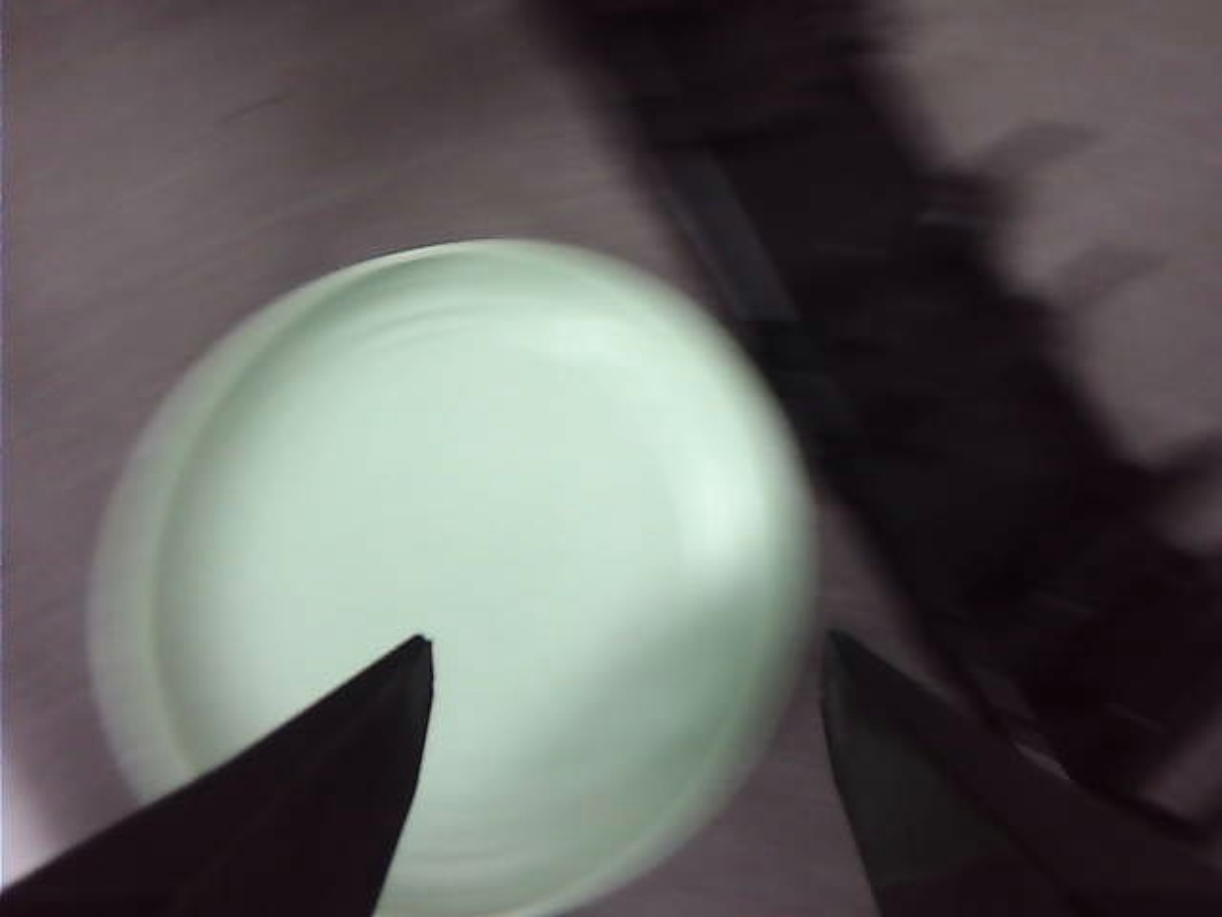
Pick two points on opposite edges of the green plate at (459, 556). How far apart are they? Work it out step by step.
Actual size: about 23.3 cm
Opposite edges: (152, 419), (775, 723)
Size in the image = sqrt((775 - 152)^2 + (723 - 419)^2) = 693 px
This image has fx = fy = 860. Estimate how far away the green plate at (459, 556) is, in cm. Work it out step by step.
Depth = focal length * actual size / size in the image = 860 * 23.3 / 693 = 28.9 cm
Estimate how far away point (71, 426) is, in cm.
26.8
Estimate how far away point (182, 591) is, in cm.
26.7
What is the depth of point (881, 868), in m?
0.100
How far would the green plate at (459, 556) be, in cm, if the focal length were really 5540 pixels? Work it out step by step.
Depth = focal length * actual size / size in the image = 5540 * 23.3 / 693 = 186.3 cm
